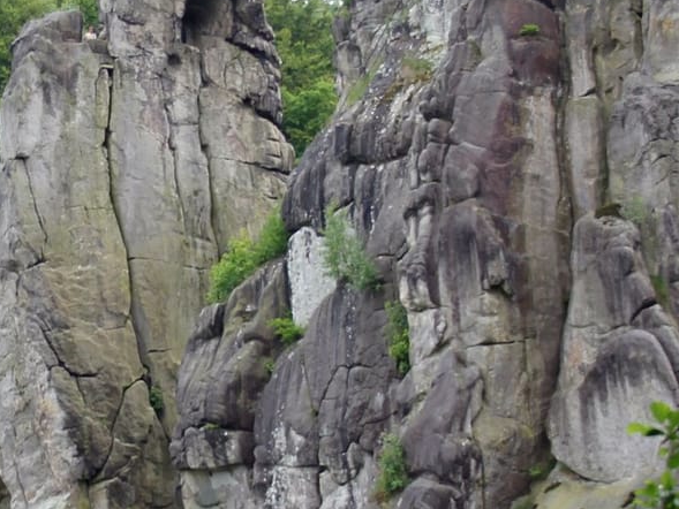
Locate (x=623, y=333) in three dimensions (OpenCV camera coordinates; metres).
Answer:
(4.78, 1.35, 29.46)

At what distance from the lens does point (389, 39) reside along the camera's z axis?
3879 cm

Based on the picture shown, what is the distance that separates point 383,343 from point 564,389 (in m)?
3.79

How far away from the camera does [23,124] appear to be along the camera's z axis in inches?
1670

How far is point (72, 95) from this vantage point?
4284 cm

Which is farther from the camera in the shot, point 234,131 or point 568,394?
point 234,131

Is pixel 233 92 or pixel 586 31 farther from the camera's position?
pixel 233 92

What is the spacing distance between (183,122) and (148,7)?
3172 mm

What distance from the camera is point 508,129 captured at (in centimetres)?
3196

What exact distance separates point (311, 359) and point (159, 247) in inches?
432

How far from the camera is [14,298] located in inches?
1622

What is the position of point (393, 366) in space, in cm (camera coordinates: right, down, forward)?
(100, 212, 3198)

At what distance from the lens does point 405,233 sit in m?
32.5

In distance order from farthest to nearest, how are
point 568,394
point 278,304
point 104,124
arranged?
point 104,124 → point 278,304 → point 568,394

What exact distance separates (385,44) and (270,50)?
8.56 metres

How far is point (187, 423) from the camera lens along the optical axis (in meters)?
35.9

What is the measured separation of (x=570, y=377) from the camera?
30242 mm

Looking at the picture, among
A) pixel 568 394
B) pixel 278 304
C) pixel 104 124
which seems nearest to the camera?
pixel 568 394

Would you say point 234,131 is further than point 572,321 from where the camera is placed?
Yes

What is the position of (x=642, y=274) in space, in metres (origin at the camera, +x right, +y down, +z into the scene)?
(5.21, 0.36, 30.09)

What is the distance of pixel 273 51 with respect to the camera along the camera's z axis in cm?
4699

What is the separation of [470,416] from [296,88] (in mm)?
33555

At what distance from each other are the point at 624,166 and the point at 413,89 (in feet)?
17.9
